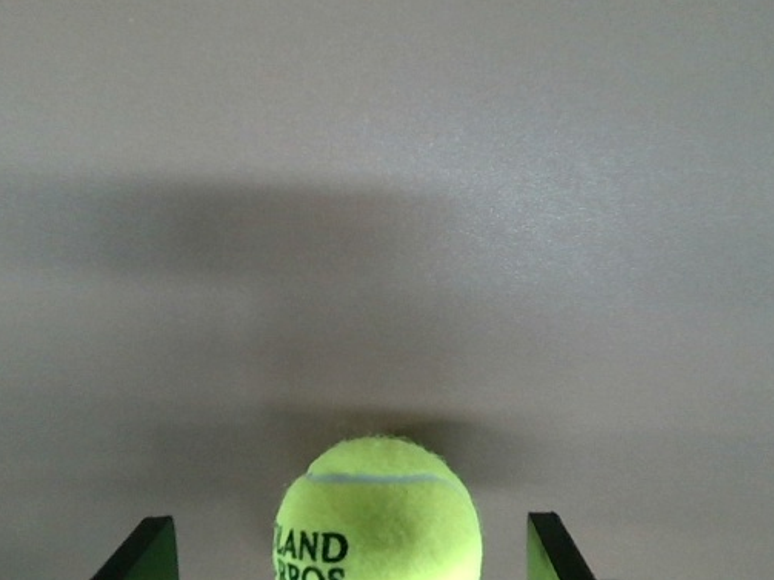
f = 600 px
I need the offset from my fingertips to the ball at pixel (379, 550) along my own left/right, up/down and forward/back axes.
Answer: 0.8 centimeters to the right; 0.5 centimeters down; 0.4 centimeters back
